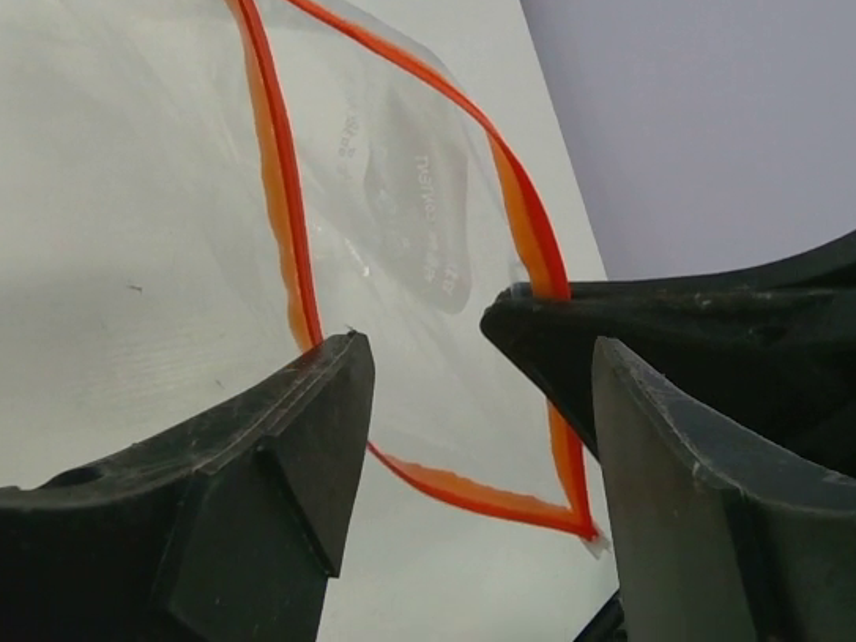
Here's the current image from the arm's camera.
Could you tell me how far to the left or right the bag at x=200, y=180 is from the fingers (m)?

0.16 metres left.

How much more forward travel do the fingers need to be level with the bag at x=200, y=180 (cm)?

19 centimetres.

